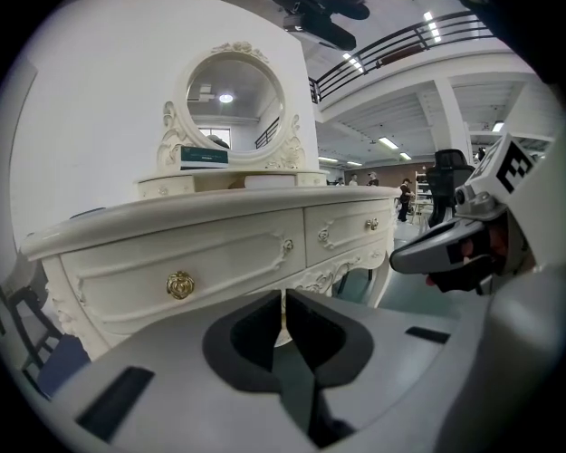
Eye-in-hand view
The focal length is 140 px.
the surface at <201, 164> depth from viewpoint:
43.9 cm
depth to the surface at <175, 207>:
14.1 cm
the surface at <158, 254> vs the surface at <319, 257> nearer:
the surface at <158, 254>
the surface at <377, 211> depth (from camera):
41.1 cm
